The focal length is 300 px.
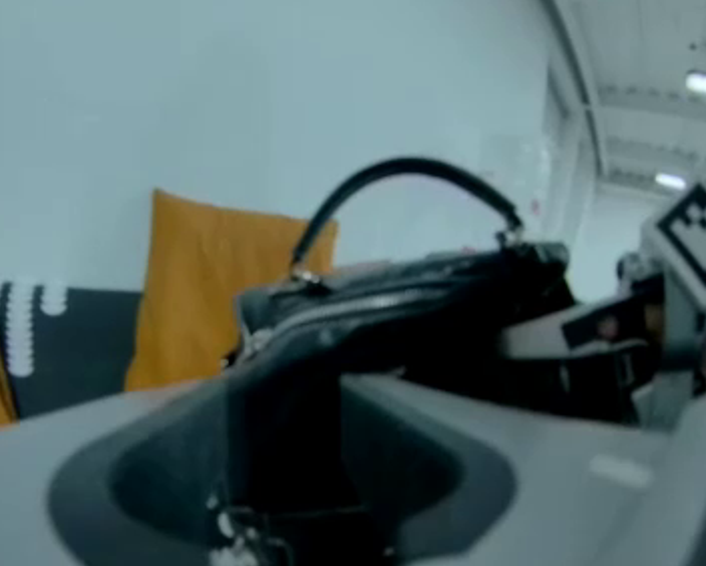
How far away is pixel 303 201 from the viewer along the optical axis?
0.74m

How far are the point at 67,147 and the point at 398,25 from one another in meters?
0.98

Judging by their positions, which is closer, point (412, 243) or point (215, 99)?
point (215, 99)

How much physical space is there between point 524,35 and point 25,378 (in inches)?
101.33

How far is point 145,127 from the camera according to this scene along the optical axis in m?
0.43

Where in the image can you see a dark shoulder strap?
(285, 420)

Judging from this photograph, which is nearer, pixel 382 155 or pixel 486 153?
pixel 382 155

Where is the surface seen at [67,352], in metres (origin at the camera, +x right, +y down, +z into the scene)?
(-0.518, 0.156, 0.410)

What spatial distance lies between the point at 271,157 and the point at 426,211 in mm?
661

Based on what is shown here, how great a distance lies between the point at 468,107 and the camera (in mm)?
1138

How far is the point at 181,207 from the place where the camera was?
48.5 centimetres

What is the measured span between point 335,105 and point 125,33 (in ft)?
1.73

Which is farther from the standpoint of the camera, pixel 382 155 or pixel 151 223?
pixel 382 155

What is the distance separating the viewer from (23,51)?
0.702 feet

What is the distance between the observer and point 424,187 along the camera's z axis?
1.07 m

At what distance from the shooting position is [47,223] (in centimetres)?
36.4

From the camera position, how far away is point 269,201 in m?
0.68

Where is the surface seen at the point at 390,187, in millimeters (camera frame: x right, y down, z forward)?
(125, -300, 946)
